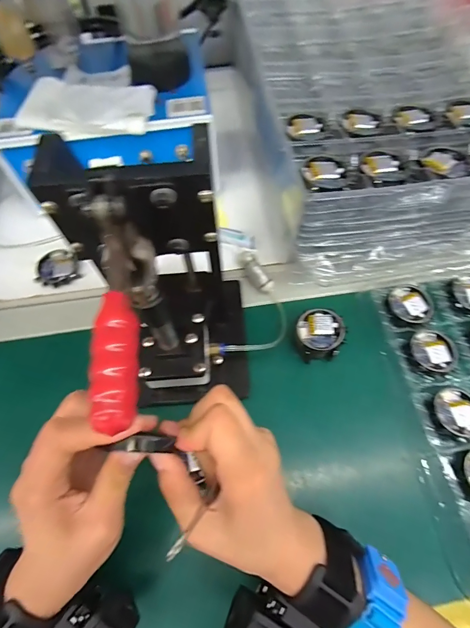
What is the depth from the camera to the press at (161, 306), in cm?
24.8
